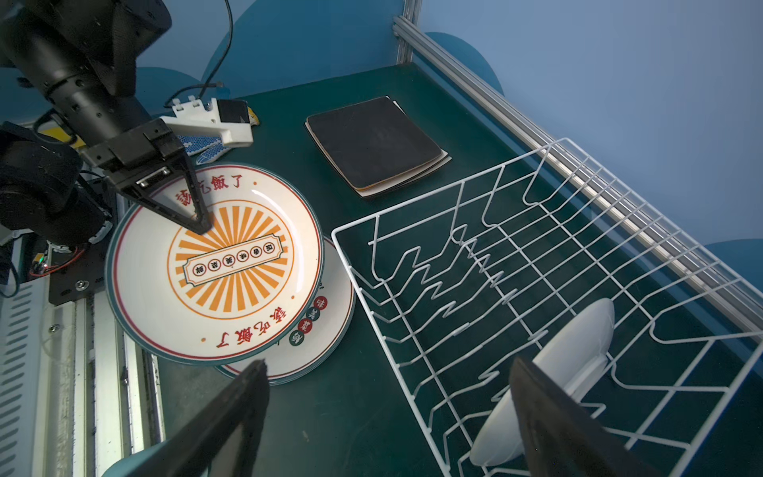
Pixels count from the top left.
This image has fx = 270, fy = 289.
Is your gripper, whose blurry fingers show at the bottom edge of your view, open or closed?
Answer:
My gripper is open.
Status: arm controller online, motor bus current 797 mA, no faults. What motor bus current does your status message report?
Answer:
The motor bus current is reported as 797 mA.
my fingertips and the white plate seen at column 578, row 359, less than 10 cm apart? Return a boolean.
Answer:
false
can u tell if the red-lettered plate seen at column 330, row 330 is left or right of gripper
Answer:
Left for the red-lettered plate seen at column 330, row 330.
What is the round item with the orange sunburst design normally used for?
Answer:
Serving food
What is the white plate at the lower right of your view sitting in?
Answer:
It is sitting in a white wire rack.
